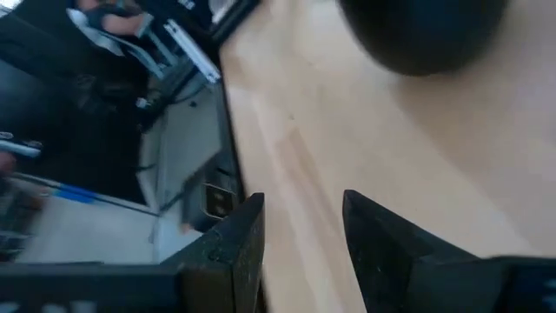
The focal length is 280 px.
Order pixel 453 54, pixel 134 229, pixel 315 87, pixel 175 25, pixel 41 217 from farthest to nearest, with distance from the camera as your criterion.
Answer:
1. pixel 134 229
2. pixel 41 217
3. pixel 175 25
4. pixel 315 87
5. pixel 453 54

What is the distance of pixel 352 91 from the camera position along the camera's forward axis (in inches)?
11.26

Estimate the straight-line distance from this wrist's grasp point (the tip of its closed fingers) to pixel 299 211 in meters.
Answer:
0.162

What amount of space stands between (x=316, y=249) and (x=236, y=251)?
19.0 centimetres

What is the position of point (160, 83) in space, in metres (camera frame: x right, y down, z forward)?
(-0.292, -0.182, 0.696)

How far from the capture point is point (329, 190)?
254 millimetres

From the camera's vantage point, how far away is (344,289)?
20.7cm

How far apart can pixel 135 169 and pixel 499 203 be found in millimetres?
2791

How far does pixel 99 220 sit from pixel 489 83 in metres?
2.546

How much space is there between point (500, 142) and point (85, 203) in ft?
8.504

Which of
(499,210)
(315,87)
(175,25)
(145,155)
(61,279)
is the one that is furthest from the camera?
(145,155)

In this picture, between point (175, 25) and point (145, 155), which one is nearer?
point (175, 25)

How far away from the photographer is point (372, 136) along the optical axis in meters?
0.247

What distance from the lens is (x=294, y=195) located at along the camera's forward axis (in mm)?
282

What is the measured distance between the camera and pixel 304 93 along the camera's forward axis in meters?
0.339

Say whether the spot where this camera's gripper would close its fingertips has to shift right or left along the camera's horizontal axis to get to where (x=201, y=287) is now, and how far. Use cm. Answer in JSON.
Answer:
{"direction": "left", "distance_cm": 2.1}

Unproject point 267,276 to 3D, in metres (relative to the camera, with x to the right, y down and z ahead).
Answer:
(-0.010, 0.111, 0.262)

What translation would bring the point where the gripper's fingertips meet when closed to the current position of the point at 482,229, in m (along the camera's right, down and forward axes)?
(0.111, 0.025, 0.056)

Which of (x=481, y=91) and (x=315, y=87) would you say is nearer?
(x=481, y=91)

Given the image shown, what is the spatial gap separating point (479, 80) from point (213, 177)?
0.889 ft

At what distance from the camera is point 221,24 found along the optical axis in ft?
1.976

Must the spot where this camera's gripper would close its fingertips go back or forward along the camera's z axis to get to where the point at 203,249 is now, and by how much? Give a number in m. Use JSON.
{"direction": "back", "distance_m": 0.047}

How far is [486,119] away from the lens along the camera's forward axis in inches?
7.45

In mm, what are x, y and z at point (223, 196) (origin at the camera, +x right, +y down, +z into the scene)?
(-60, 43, 310)

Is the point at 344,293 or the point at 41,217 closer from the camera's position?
the point at 344,293

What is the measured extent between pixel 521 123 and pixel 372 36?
4.30 inches

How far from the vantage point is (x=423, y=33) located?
17.7cm
